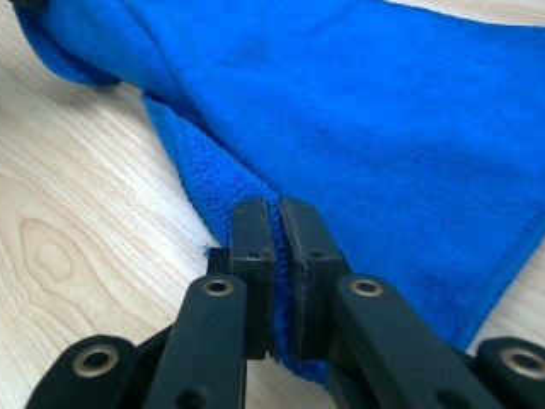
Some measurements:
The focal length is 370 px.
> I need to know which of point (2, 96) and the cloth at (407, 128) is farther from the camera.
point (2, 96)
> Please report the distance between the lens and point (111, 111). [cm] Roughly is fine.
about 21 cm
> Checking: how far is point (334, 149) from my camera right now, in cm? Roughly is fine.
about 17 cm
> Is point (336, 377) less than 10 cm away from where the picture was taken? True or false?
true
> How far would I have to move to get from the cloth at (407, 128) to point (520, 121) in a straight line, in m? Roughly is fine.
about 0.05 m
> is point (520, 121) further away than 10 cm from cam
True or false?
true
